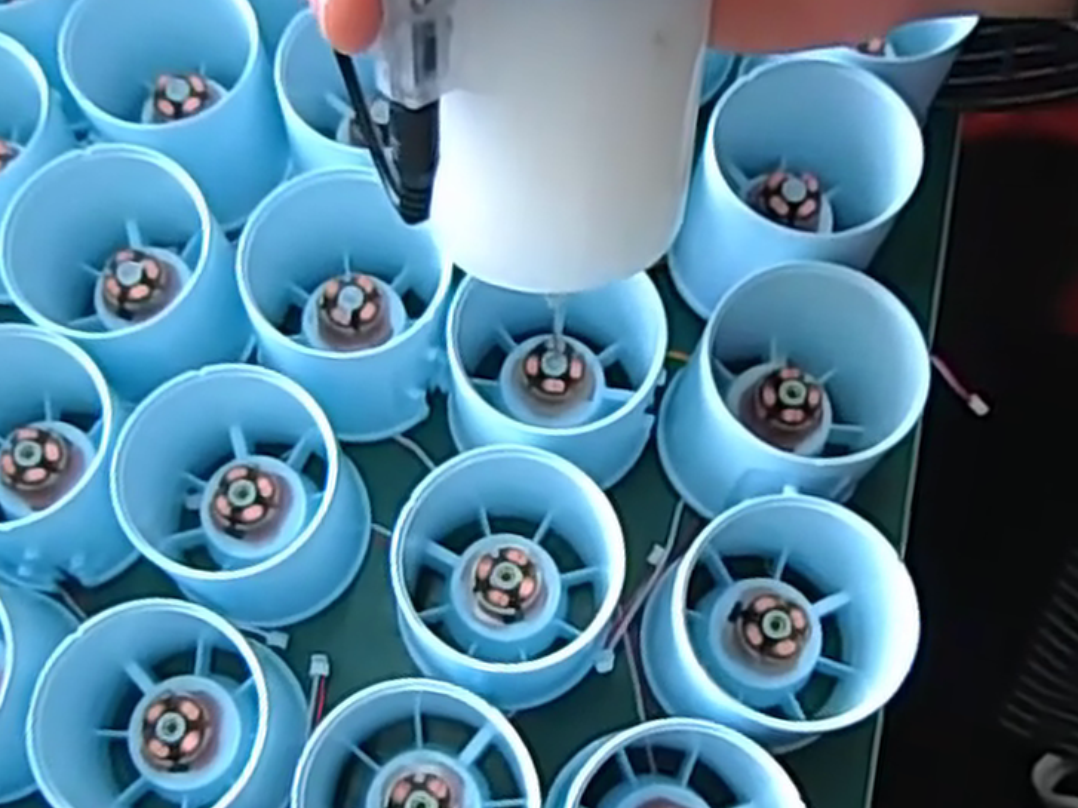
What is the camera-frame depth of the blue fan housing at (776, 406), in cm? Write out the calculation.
Edges: (666, 390), (929, 390)
True span across the view ≈ 6.6 cm
Apparent span = 929 - 666 = 263 px
Focal length ≈ 1150 px
Depth = focal length · true span / apparent span = 1150 · 6.6 / 263 = 28.9 cm
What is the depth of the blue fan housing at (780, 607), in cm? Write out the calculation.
Edges: (641, 624), (921, 624)
True span across the view ≈ 6.6 cm
Apparent span = 921 - 641 = 280 px
Depth = focal length · true span / apparent span = 1150 · 6.6 / 280 = 27.1 cm
